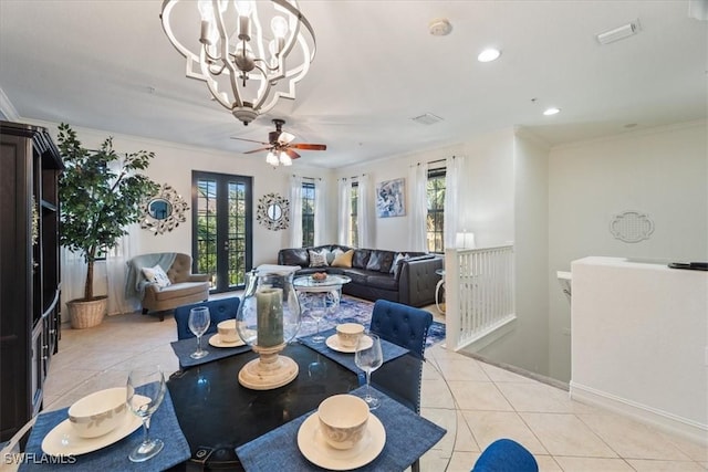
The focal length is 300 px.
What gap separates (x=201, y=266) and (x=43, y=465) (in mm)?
5287

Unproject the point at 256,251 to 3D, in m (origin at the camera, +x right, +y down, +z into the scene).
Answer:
(-2.06, 0.33, 6.21)

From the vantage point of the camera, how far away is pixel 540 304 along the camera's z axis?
4.84 metres

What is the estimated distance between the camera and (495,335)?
12.3ft

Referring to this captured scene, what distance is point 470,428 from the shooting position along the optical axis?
1.96 metres

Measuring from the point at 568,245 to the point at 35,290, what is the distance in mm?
6478

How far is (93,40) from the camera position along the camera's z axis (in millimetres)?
2236

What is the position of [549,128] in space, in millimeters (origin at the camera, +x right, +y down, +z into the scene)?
(2802, -1540, 4238)

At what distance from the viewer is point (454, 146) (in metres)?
5.10

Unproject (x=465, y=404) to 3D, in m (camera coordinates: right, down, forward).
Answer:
(0.84, 1.27, 2.23)

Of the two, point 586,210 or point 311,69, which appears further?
point 586,210

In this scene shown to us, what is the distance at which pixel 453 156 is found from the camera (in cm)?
505

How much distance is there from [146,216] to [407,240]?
464 cm

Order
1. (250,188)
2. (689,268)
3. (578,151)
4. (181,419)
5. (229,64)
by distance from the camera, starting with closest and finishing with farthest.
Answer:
1. (181,419)
2. (229,64)
3. (689,268)
4. (578,151)
5. (250,188)

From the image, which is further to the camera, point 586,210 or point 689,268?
point 586,210

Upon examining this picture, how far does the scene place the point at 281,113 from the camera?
12.2 ft

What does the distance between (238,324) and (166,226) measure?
481 centimetres

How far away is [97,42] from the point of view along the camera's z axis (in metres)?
2.26

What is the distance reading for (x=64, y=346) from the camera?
3.31 metres

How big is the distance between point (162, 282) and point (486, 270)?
4.53 metres

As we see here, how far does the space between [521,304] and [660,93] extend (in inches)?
115

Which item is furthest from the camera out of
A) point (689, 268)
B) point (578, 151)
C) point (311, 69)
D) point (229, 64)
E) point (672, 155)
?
point (578, 151)

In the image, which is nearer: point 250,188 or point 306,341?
point 306,341
